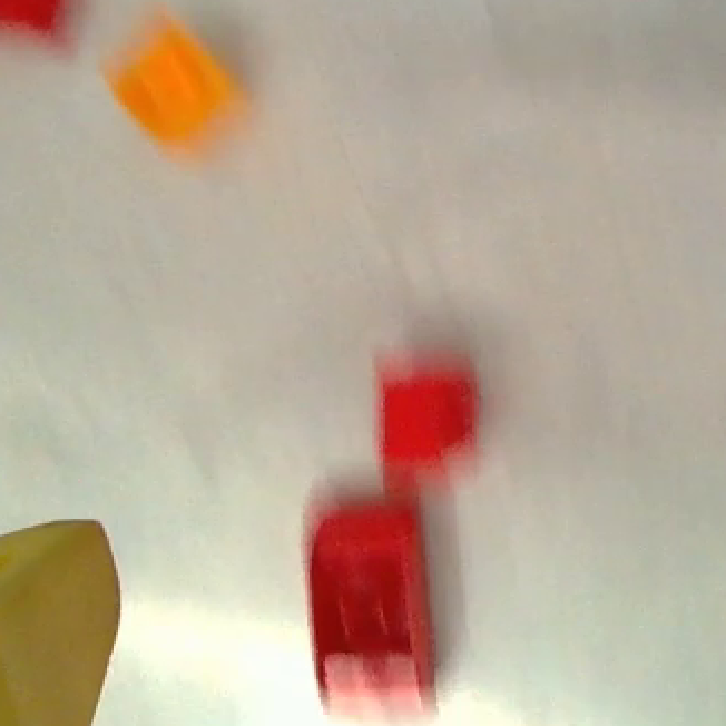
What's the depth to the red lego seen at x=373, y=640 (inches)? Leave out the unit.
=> 10.1
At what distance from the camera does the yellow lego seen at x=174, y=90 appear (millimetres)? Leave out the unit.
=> 281
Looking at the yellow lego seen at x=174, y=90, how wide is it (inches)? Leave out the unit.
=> 1.4
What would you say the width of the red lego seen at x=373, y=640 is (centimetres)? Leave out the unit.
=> 3.5
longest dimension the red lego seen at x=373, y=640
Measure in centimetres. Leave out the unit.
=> 6.1
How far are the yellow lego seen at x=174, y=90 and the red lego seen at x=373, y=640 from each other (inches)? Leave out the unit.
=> 7.1
